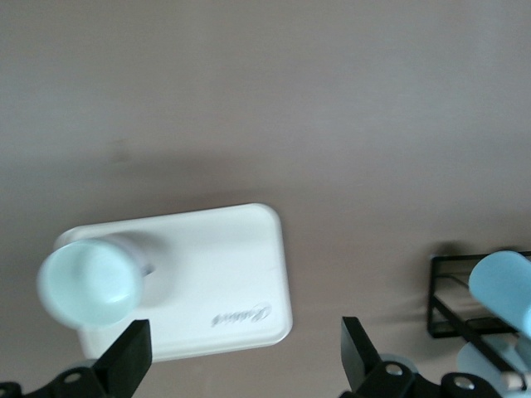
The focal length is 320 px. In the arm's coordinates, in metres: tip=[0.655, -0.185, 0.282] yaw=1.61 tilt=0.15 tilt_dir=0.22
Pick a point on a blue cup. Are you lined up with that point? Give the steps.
Blue cup: at (501, 286)
Where the gripper would land: (254, 198)
Gap right in the image: about 0.288 m
Gap up in the image: about -0.090 m
Image right, in the arm's axes = (cos(yaw), sin(yaw)) = (cos(1.61), sin(1.61)) = (-0.039, 0.999)
Image up, in the arm's axes = (-sin(yaw), cos(yaw)) = (-0.999, -0.039)
Move = gap right * image right + gap up * image up = 0.288 * (-0.039, 0.999) + (-0.090) * (-0.999, -0.039) = (0.079, 0.291) m
New position = tip + move = (0.655, -0.185) + (0.079, 0.291) = (0.734, 0.106) m
Distance to move = sqrt(0.079^2 + 0.291^2) = 0.302 m
Lined up (within 0.02 m)? 0.302 >= 0.02, so no
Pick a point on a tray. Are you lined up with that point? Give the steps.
Tray: at (223, 273)
Where the gripper would land: (254, 198)
Gap right in the image: about -0.049 m
Gap up in the image: about -0.108 m
Image right, in the arm's axes = (cos(yaw), sin(yaw)) = (cos(1.61), sin(1.61)) = (-0.039, 0.999)
Image up, in the arm's axes = (-sin(yaw), cos(yaw)) = (-0.999, -0.039)
Move = gap right * image right + gap up * image up = -0.049 * (-0.039, 0.999) + (-0.108) * (-0.999, -0.039) = (0.110, -0.045) m
New position = tip + move = (0.655, -0.185) + (0.110, -0.045) = (0.765, -0.230) m
Distance to move = sqrt(0.110^2 + (-0.045)^2) = 0.119 m
Lined up (within 0.02 m)? 0.119 >= 0.02, so no
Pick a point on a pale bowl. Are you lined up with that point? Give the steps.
Pale bowl: at (90, 281)
Where the gripper would land: (254, 198)
Gap right in the image: about -0.232 m
Gap up in the image: about -0.105 m
Image right, in the arm's axes = (cos(yaw), sin(yaw)) = (cos(1.61), sin(1.61)) = (-0.039, 0.999)
Image up, in the arm's axes = (-sin(yaw), cos(yaw)) = (-0.999, -0.039)
Move = gap right * image right + gap up * image up = -0.232 * (-0.039, 0.999) + (-0.105) * (-0.999, -0.039) = (0.114, -0.228) m
New position = tip + move = (0.655, -0.185) + (0.114, -0.228) = (0.769, -0.413) m
Distance to move = sqrt(0.114^2 + (-0.228)^2) = 0.255 m
Lined up (within 0.02 m)? 0.255 >= 0.02, so no
